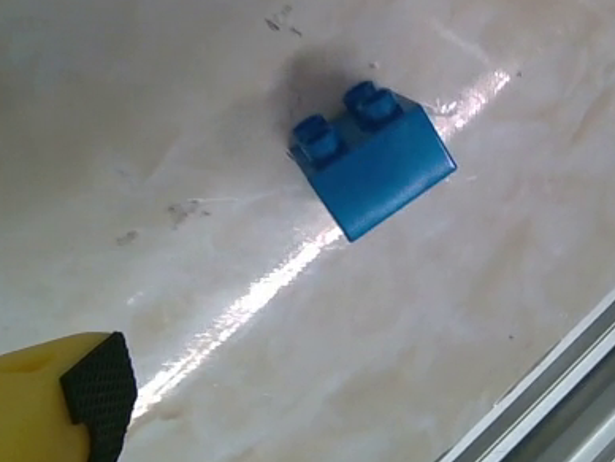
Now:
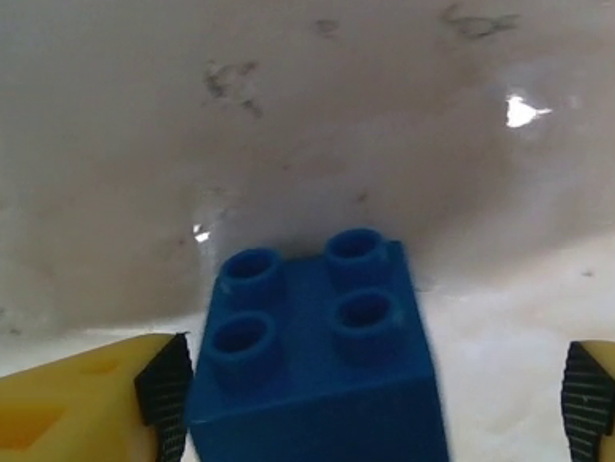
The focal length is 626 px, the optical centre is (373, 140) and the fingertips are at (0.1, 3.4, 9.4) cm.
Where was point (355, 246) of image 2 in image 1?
[363, 97]
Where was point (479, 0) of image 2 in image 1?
out of view
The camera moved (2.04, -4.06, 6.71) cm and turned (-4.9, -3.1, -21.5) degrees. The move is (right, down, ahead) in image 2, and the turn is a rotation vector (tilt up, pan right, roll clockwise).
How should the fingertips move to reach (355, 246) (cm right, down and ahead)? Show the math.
Same point in image 1: (363, 97)
Lens distortion: small
With the camera's turn undone = (363, 97) rotated by (4.9, 3.1, 21.5) degrees = (423, 50)
Parallax in y = 50 − 246 = -196 px
Pixels from centre = 50 − 140 = -90 px
Depth = (focal length × move down − pixels from centre × move ahead) ÷ parallax = (626 × (-4.06) − (-90) × 6.71) ÷ (-196) = (-2541.56 − (-603.9)) ÷ (-196) = -1937.66 ÷ (-196) = 9.9 cm
Right of the camera = (x − centre x) × depth ÷ focal length = (355 − 373) × 9.9 ÷ 626 = -0.3 cm
Down from the camera = (y − centre y) × depth ÷ focal length = (246 − 140) × 9.9 ÷ 626 = 1.7 cm
From the fingertips = (right, down, depth) − fingertips = (-0.3, 1.7, 9.9) − (0.1, 3.4, 9.4) = (-0.4, -1.7, 0.5) cm
Would the fingertips close on that exact spot? maybe
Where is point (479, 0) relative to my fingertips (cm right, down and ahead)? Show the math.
Same point in image 1: out of view, so can't triangulate
Depth by eye ≈ 9.3 cm
Right of the camera = (x − centre x) × depth ÷ focal length = (479 − 373) × 9.3 ÷ 626 = 1.6 cm
Down from the camera = (y − centre y) × depth ÷ focal length = (0 − 140) × 9.3 ÷ 626 = -2.1 cm
From the fingertips = (right, down, depth) − fingertips = (1.6, -2.1, 9.3) − (0.1, 3.4, 9.4) = (1.5, -5.5, -0.1) cm
Would the fingertips close on that exact spot? no
